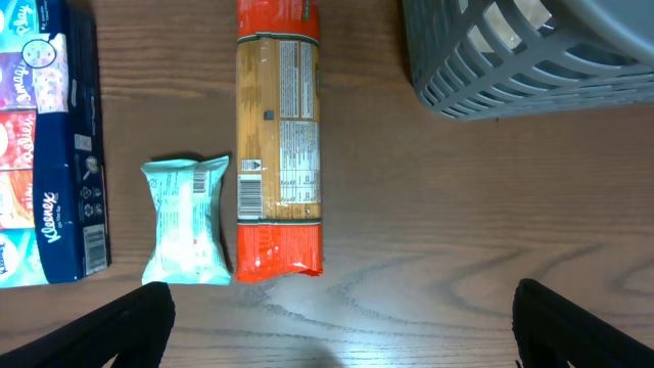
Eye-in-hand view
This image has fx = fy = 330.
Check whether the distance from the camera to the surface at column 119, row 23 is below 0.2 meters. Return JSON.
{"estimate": false}
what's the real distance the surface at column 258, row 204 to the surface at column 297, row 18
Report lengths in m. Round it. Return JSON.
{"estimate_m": 0.18}
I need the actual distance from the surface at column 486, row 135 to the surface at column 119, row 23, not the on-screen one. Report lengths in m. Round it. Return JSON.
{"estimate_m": 0.41}
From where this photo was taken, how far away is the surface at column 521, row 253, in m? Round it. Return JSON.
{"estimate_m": 0.36}
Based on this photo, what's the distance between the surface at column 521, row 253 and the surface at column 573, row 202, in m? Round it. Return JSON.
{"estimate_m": 0.08}
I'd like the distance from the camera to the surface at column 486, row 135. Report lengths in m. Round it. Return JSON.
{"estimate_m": 0.36}
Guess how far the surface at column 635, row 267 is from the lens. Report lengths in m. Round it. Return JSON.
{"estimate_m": 0.36}
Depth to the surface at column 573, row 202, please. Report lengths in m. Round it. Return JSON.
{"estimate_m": 0.36}
